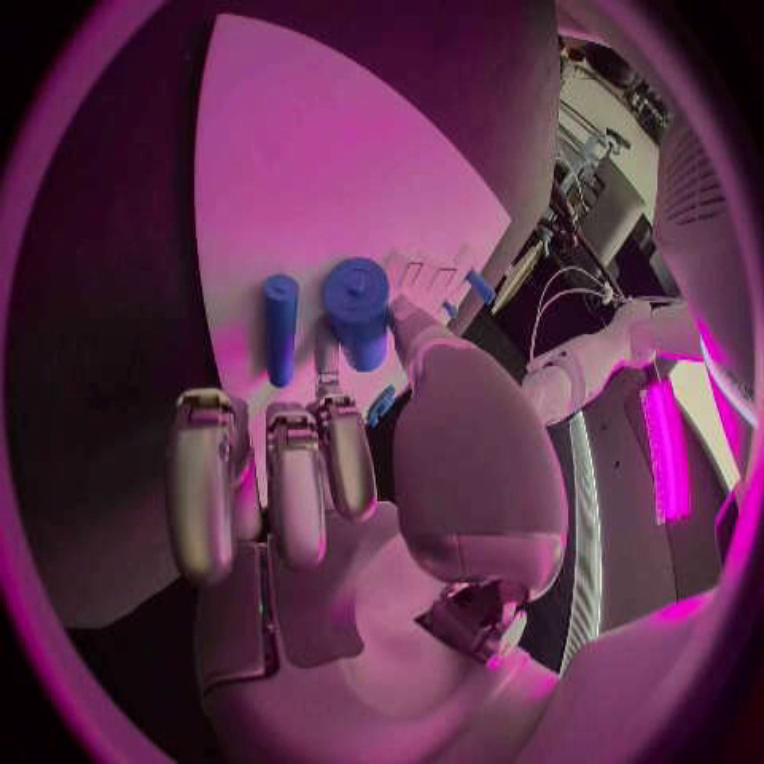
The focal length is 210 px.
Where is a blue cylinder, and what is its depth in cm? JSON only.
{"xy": [282, 293], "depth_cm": 7.5}
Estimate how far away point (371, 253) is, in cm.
11.6
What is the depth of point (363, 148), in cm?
6.8
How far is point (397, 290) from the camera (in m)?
0.142
